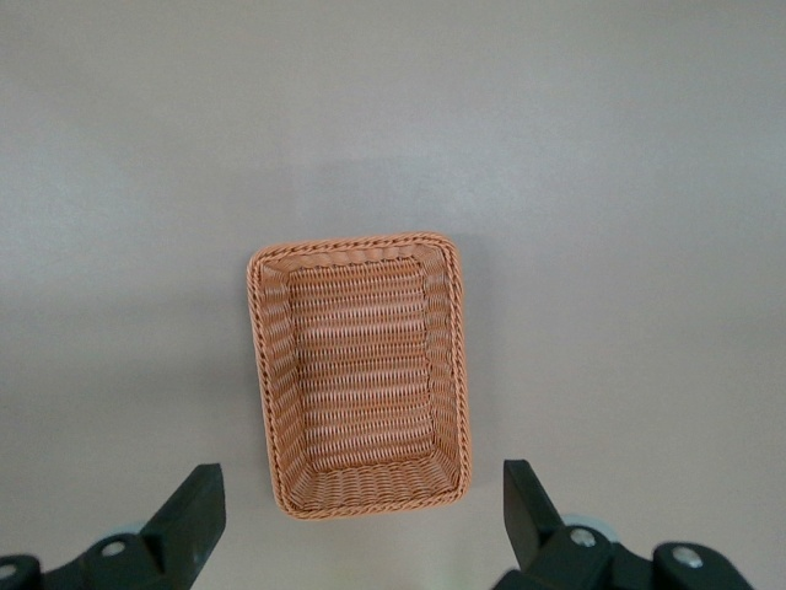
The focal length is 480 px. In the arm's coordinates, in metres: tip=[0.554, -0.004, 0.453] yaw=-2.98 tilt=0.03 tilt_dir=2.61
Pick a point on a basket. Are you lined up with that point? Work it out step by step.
Basket: at (359, 332)
Where the gripper would land: (377, 298)
Offset right in the image ≈ -0.023 m
Offset up in the image ≈ -0.043 m
Image right, in the arm's axes = (cos(yaw), sin(yaw)) = (cos(-2.98), sin(-2.98)) = (-0.987, -0.161)
Image up, in the arm's axes = (-sin(yaw), cos(yaw)) = (0.161, -0.987)
Move = offset right * image right + offset up * image up = -0.023 * (-0.987, -0.161) + (-0.043) * (0.161, -0.987) = (0.016, 0.046) m
Target = tip + move = (0.554, -0.004) + (0.016, 0.046) = (0.570, 0.042) m
Length of the move = sqrt(0.016^2 + 0.046^2) = 0.049 m
Lined up (within 0.02 m)? 0.049 >= 0.02, so no
